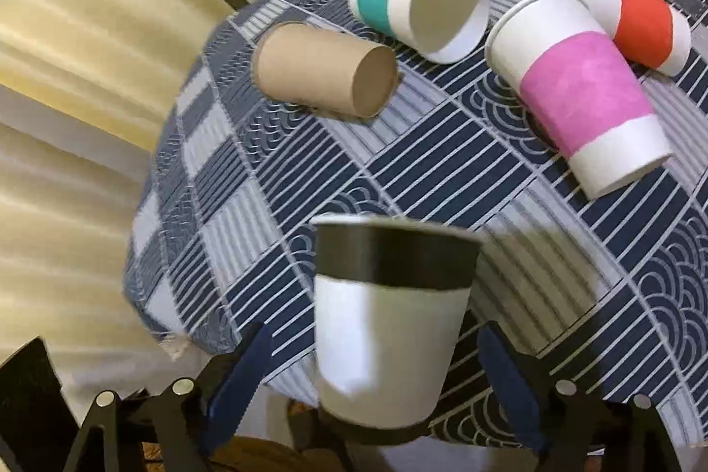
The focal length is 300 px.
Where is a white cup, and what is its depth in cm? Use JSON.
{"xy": [393, 282], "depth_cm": 10.3}
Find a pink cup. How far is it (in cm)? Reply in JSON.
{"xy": [549, 48], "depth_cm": 9.6}
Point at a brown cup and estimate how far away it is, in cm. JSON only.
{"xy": [303, 64], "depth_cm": 16.7}
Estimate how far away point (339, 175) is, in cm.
20.0
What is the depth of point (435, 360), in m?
0.12
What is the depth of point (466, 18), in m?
0.16
